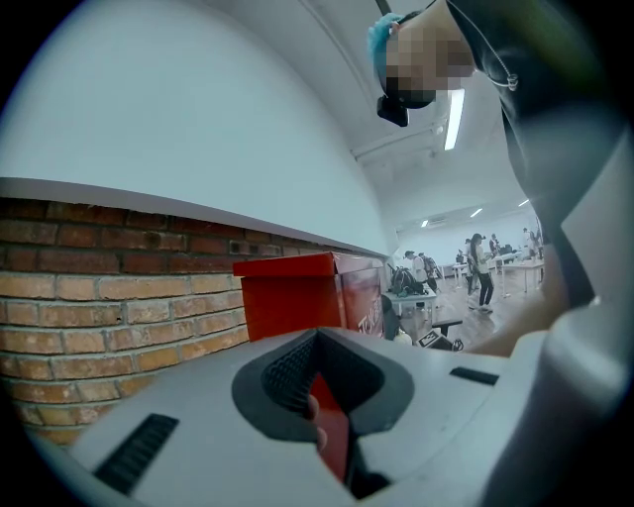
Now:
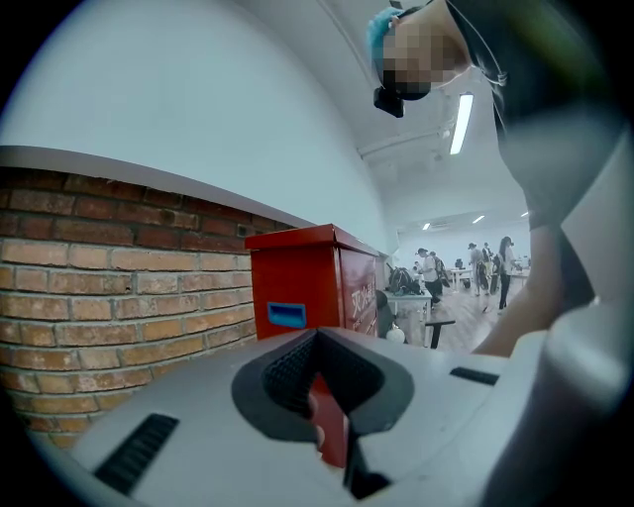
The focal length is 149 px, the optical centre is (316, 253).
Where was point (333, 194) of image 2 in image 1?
[329, 200]
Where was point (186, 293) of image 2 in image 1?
[179, 319]
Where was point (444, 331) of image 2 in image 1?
[450, 331]
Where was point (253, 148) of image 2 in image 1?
[239, 157]
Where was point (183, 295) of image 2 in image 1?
[176, 322]
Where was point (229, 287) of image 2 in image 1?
[224, 309]
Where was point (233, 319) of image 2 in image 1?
[231, 342]
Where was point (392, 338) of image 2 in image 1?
[399, 341]
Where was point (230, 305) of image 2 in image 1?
[227, 328]
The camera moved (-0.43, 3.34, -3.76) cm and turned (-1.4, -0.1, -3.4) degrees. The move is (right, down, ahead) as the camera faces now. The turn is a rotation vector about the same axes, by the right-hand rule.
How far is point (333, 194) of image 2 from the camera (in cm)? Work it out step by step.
Same point in image 1: (329, 200)
Lens distortion: small
With the camera's turn undone = (329, 200) rotated by (1.4, 0.1, 3.4) degrees = (333, 197)
Disparity in y = 197 - 194 = 3 px, too small to triangulate
Depth ≈ 86.3 cm
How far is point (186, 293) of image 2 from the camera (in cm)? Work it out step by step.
Same point in image 1: (179, 319)
Lens distortion: too large to triangulate
Depth ≈ 32.9 cm
